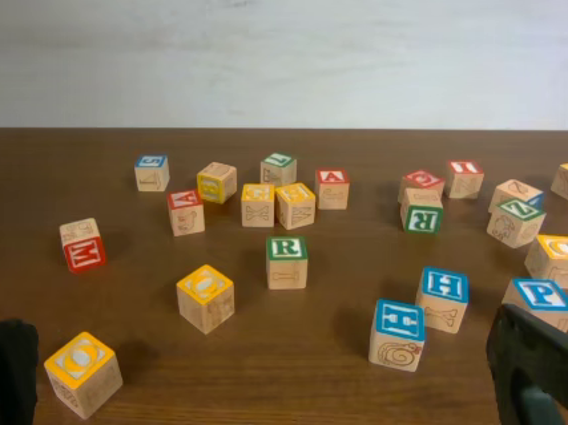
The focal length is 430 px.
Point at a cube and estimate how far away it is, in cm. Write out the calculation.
Location: (84, 376)
Opposite edges: (59, 398), (109, 348)
Size in the image = sqrt((109 - 59)**2 + (398 - 348)**2) = 71 px
Physical size ~ 3.9 cm
Distance from the camera = focal length * physical size / size in the image = 430 * 3.9 / 71 = 23.6 cm
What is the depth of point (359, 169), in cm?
51.6
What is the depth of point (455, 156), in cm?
54.3
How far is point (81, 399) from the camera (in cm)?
24.4
